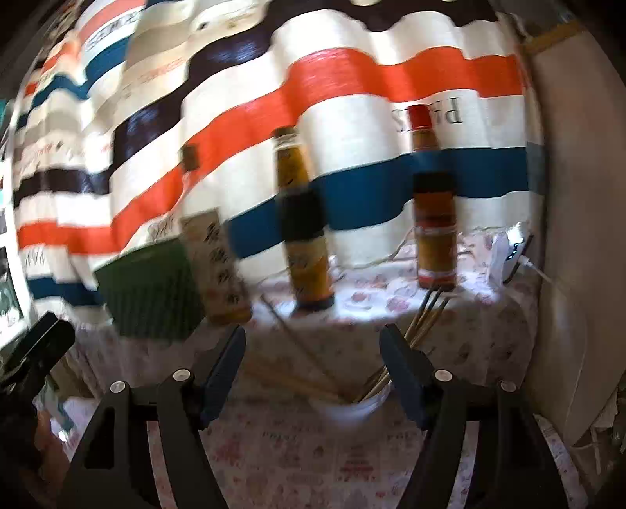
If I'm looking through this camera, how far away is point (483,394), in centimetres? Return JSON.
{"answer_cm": 6.1}

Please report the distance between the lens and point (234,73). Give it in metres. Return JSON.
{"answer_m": 0.238}

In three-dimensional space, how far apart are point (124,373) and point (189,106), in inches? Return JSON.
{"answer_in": 21.6}

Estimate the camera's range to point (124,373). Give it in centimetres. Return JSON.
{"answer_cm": 37.5}

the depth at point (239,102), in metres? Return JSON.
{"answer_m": 0.257}

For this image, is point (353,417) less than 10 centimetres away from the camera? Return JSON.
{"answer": false}

